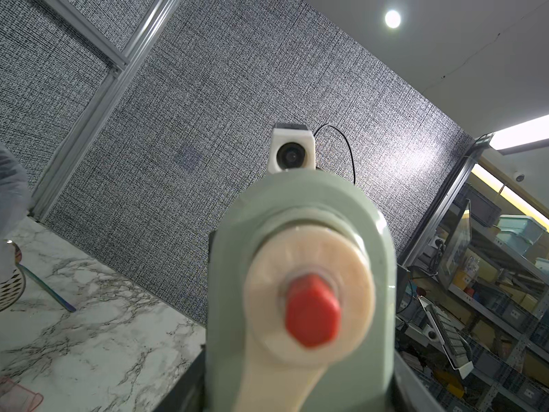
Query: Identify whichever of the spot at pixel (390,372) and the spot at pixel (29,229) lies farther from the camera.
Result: spot at pixel (29,229)
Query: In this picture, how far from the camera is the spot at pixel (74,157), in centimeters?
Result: 67.9
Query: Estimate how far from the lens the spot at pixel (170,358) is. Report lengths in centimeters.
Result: 49.5
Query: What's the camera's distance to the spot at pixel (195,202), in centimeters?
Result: 71.1
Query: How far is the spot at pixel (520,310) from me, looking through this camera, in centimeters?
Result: 150.8
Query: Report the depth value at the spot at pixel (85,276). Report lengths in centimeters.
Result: 56.2
